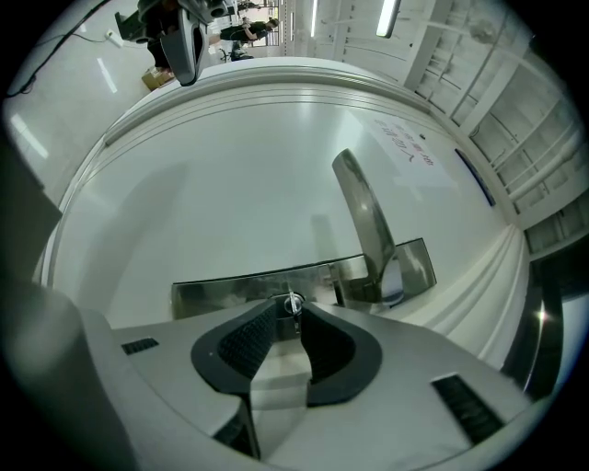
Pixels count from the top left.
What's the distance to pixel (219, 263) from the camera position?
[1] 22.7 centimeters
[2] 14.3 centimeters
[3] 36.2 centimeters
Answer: 2
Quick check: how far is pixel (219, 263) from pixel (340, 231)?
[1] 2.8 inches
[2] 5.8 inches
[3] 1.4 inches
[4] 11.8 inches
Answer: 2
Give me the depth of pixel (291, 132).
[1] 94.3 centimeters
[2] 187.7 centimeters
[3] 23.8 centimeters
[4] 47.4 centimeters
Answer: 3
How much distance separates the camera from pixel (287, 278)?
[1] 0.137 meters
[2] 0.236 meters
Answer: 1
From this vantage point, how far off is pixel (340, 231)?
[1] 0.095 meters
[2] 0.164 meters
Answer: 2
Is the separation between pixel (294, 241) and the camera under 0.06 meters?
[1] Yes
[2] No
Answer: 2
